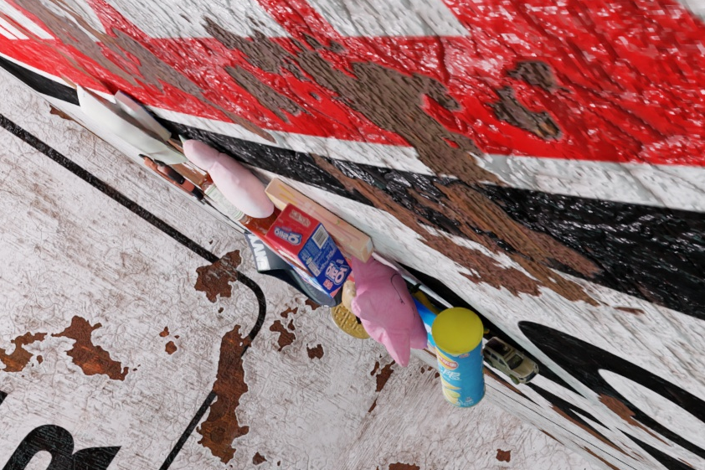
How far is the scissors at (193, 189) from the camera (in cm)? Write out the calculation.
Opposite edges: (139, 154), (242, 223)
True size parallel to the image plane ≈ 20.1 cm
Apparent size = √((242 - 139)² + (223 - 154)²) = 124 px
Focal length ≈ 770 px
Distance from the camera = focal length · true size / apparent size = 770 · 20.1 / 124 = 124.8 cm
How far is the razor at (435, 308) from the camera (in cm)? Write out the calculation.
Opposite edges: (407, 281), (489, 335)
True size parallel to the image plane ≈ 14.7 cm
Apparent size = √((489 - 407)² + (335 - 281)²) = 98 px
Distance from the camera = focal length · true size / apparent size = 770 · 14.7 / 98 = 115.5 cm
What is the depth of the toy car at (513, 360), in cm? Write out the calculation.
Opposite edges: (484, 343), (533, 378)
True size parallel to the image plane ≈ 8.8 cm
Apparent size = √((533 - 484)² + (378 - 343)²) = 60 px
Distance from the camera = focal length · true size / apparent size = 770 · 8.8 / 60 = 112.9 cm
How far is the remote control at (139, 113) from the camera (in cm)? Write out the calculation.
Opposite edges: (115, 93), (170, 139)
True size parallel to the image plane ≈ 11.2 cm
Apparent size = √((170 - 115)² + (139 - 93)²) = 72 px
Distance from the camera = focal length · true size / apparent size = 770 · 11.2 / 72 = 119.8 cm
